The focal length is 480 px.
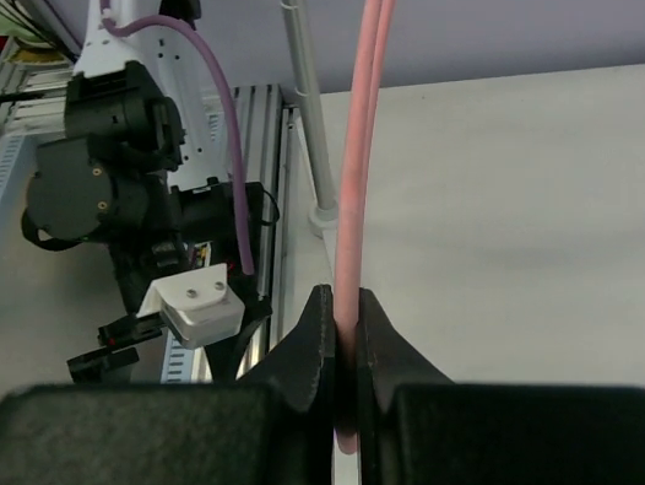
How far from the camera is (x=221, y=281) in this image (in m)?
0.33

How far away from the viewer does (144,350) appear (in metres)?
0.66

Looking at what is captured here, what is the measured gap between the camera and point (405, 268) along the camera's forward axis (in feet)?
2.14

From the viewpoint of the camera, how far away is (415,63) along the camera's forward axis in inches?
31.42

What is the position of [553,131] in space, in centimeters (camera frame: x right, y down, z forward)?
(35.6, -17.0, 71.3)

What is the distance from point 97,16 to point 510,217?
1.786 ft

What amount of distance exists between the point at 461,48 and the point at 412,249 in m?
0.36

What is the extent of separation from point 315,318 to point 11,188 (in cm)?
90.7

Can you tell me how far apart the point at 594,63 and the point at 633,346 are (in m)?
0.50

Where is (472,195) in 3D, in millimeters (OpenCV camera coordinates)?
(219, -68, 686)

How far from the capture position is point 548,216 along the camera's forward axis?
650 millimetres

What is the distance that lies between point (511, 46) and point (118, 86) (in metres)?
0.63

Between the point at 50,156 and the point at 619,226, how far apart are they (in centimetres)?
65.8

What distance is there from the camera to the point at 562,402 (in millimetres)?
33

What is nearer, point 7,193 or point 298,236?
point 298,236

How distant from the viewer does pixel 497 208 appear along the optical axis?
0.67m

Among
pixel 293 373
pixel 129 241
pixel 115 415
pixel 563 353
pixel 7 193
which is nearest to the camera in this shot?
pixel 115 415

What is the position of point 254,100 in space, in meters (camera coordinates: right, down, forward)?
(-0.119, -0.250, 0.845)

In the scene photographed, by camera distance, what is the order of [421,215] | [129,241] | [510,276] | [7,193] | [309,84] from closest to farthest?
[129,241]
[309,84]
[510,276]
[421,215]
[7,193]

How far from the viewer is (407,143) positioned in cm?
74.9

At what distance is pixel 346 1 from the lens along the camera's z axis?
0.70 meters

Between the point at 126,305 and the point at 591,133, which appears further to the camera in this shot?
the point at 591,133

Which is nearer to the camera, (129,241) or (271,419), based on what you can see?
(271,419)
